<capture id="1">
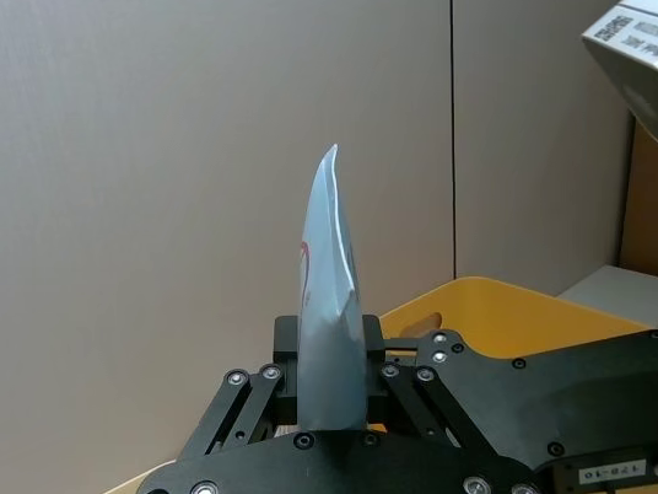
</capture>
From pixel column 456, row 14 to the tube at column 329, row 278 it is forty-eight centimetres.
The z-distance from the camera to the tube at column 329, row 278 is fourteen centimetres.
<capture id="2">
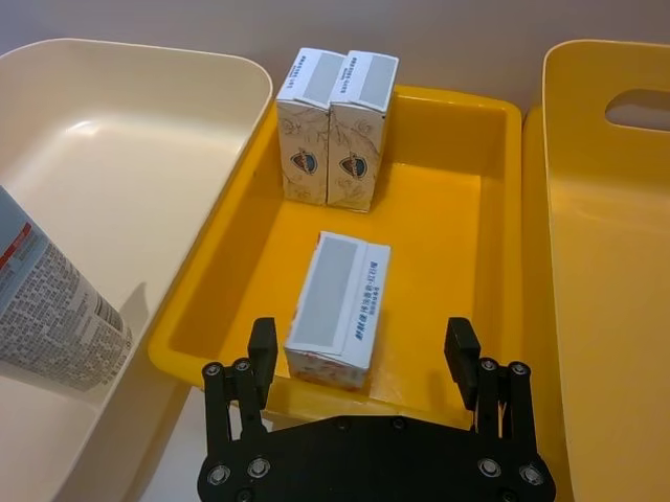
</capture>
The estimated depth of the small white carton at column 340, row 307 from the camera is seventeen centimetres.
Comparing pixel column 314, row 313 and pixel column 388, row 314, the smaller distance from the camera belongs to pixel column 314, row 313.
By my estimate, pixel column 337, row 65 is twenty-eight centimetres from the camera.
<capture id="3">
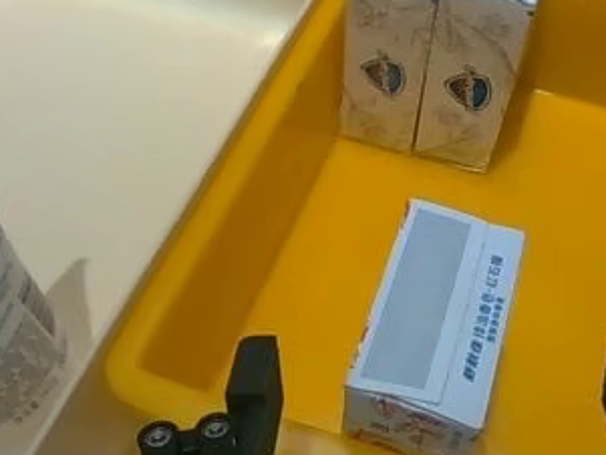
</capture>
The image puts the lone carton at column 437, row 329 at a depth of twenty centimetres.
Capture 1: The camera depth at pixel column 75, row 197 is thirty-three centimetres.
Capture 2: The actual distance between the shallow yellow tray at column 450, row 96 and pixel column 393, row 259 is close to thirteen centimetres.
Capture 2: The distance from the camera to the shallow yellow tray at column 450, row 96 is thirty-one centimetres.
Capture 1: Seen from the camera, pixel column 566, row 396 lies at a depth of seventeen centimetres.
